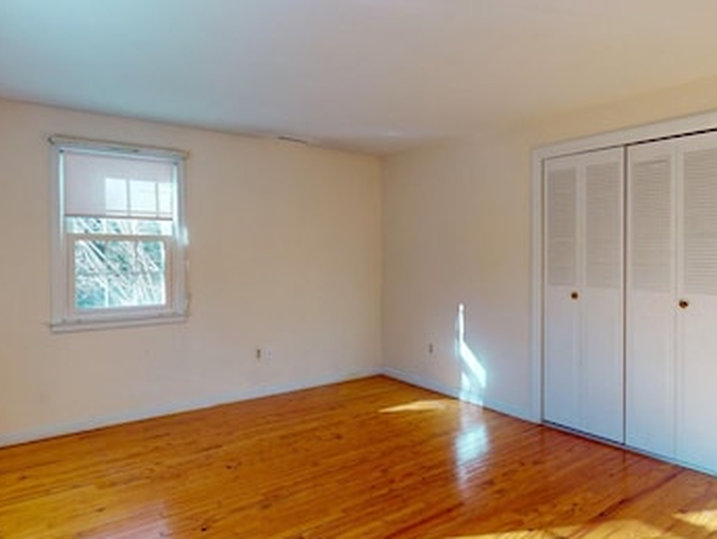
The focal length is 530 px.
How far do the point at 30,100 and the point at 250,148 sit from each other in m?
1.72

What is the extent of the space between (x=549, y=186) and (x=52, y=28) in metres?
3.29

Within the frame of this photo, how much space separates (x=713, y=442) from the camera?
321 cm

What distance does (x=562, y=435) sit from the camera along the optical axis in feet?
12.7

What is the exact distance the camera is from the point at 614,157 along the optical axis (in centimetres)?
359

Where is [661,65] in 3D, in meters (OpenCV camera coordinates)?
(1.68, -1.13, 2.94)

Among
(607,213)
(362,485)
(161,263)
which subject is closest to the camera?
(362,485)

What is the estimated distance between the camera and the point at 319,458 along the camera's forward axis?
3.47 m

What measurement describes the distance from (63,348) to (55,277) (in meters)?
0.52

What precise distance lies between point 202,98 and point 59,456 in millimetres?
2530

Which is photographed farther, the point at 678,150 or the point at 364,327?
the point at 364,327

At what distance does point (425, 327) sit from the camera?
5237 millimetres

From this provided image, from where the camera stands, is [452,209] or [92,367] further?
[452,209]

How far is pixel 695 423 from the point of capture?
3.29 metres

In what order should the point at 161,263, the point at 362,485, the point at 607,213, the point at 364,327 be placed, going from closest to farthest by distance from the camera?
the point at 362,485, the point at 607,213, the point at 161,263, the point at 364,327

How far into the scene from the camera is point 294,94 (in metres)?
3.48

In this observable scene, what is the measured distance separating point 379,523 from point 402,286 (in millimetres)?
3063

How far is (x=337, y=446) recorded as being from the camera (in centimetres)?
369

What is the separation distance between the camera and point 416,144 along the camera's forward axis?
505 centimetres

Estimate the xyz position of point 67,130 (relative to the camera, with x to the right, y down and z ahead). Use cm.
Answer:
(-212, -102, 385)

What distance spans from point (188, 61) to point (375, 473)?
2.59m

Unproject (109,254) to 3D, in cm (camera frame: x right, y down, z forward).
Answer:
(-193, -12, 411)

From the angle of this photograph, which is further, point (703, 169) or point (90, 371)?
point (90, 371)
